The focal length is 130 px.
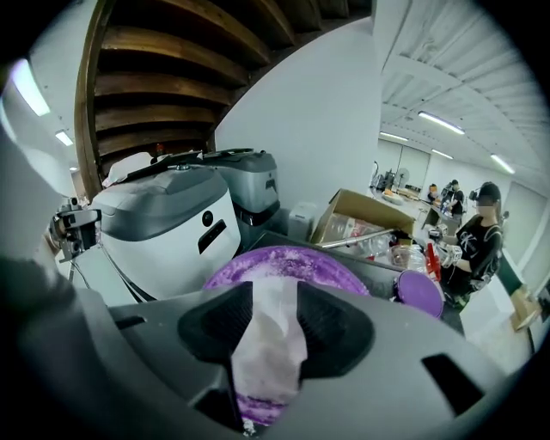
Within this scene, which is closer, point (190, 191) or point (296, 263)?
point (296, 263)

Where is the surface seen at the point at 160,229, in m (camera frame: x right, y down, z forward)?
(-0.279, 0.026, 0.255)

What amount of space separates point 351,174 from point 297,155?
1.691 ft

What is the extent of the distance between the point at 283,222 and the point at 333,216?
71.4 centimetres

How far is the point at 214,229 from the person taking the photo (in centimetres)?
44.2

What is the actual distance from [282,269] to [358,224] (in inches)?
29.22

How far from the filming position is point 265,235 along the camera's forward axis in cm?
44.2

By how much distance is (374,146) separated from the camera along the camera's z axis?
0.838 m

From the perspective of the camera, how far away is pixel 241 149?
3.229 feet

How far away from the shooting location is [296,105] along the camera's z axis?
89.1 cm

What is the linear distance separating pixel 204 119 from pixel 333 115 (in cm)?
124.7

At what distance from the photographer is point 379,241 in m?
0.612

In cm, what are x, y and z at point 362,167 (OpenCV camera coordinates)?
(76.1, -44.5, 96.1)

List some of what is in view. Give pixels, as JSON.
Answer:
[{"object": "scoop", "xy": [268, 353]}]

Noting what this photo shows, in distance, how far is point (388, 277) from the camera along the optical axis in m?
0.271

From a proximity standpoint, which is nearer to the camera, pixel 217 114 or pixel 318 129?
pixel 318 129

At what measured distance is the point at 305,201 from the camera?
1327 millimetres

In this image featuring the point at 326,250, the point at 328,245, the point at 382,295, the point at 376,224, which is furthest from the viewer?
the point at 376,224
